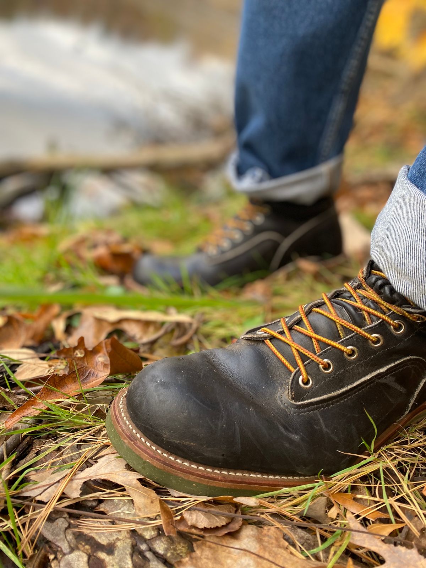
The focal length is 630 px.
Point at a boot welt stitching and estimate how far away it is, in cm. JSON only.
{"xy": [200, 467], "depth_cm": 46.4}
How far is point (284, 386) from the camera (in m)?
0.488
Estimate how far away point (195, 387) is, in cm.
47.6
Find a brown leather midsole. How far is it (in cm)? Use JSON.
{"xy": [191, 465], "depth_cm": 46.4}
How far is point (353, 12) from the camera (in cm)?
64.3
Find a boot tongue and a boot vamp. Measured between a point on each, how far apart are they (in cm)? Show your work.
Boot tongue: pixel (340, 311), depth ~ 51.4 cm
Boot vamp: pixel (211, 404), depth ~ 47.2 cm
Gap across the image ~ 12.6 cm
Depth gap = 51.4 - 47.2 = 4.2 cm
Total distance = sqrt(gap across the image**2 + depth gap**2) = sqrt(12.6**2 + 4.2**2) = 13.3 cm
